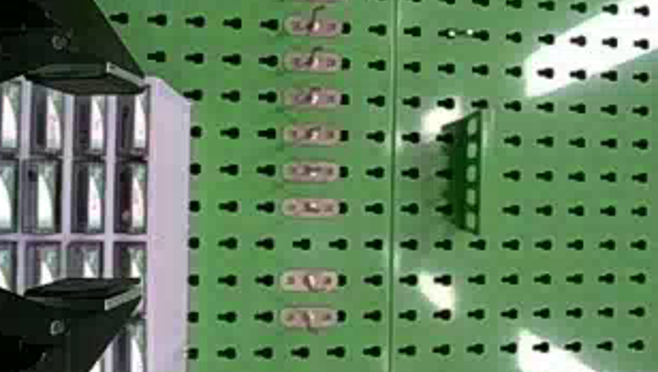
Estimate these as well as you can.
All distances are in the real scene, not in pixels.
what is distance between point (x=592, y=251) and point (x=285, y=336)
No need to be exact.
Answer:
49cm
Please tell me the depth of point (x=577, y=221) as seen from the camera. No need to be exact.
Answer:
71cm
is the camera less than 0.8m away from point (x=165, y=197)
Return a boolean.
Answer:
true
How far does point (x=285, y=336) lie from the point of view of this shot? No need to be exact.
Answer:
68cm
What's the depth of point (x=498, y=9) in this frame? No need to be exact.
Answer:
70cm
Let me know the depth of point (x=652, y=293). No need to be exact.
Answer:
72cm
